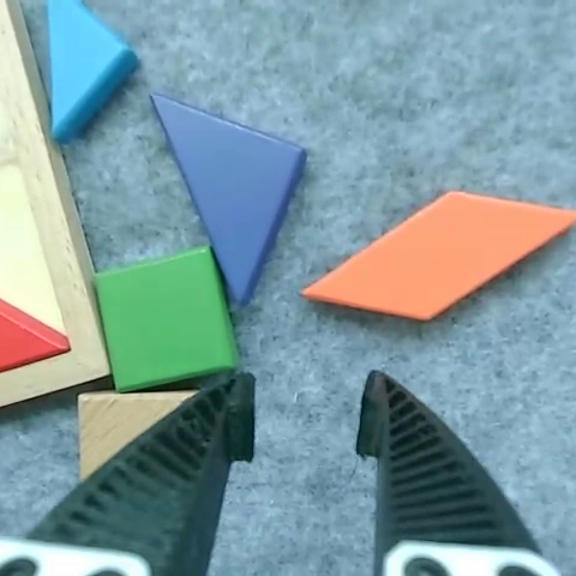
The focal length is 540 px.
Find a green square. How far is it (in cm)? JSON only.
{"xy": [163, 318], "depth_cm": 15.6}
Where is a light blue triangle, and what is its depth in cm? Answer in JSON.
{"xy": [81, 60], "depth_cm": 16.0}
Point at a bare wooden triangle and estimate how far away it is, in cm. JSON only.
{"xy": [124, 427], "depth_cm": 15.7}
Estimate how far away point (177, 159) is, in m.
0.158
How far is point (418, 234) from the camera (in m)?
0.150
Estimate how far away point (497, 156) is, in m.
0.156
